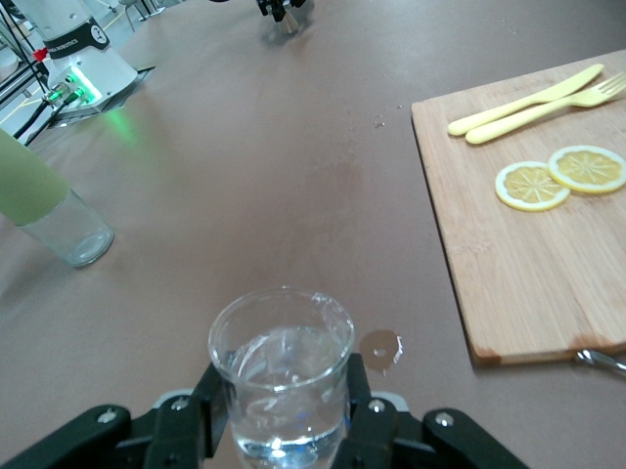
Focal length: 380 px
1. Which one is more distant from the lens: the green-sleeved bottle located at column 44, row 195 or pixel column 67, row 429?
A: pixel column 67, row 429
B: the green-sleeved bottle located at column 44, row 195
B
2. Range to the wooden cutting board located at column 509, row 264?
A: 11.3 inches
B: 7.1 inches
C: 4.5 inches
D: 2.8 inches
A
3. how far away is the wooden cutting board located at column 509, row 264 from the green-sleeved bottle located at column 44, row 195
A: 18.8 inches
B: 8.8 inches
A
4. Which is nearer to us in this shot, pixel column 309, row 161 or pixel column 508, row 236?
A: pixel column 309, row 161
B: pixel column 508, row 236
B
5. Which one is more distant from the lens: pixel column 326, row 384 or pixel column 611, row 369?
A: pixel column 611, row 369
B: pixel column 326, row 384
A
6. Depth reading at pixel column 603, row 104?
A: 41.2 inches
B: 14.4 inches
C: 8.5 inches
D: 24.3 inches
B
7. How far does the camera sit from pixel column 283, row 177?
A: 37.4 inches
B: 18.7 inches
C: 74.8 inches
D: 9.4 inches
B
